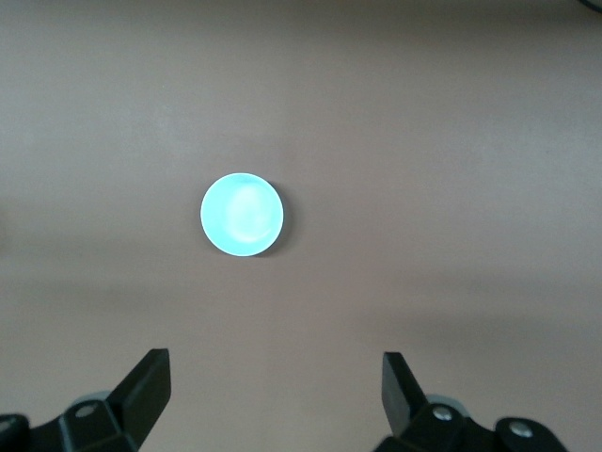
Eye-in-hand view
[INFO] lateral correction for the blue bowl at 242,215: left
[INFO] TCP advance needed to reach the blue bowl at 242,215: 41 centimetres
